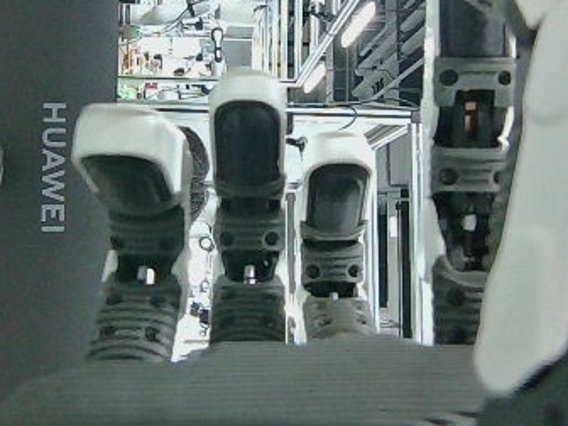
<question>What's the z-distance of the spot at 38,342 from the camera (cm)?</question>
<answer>approximately 63.5 cm</answer>
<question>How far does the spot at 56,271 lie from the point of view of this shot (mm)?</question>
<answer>approximately 636 mm</answer>
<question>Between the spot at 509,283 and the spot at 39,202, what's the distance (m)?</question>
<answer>approximately 0.578 m</answer>
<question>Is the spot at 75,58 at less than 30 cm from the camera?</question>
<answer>no</answer>
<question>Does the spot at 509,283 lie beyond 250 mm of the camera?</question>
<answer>no</answer>
